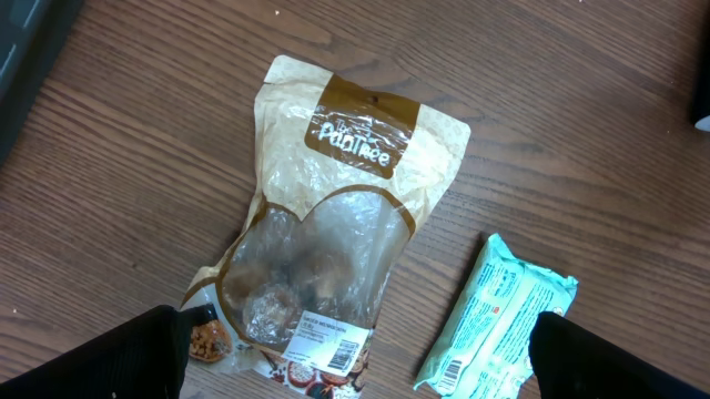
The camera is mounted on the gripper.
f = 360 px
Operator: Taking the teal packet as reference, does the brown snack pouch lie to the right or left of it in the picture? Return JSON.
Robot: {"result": "left"}
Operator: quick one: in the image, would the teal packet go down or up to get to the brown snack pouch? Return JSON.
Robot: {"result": "up"}
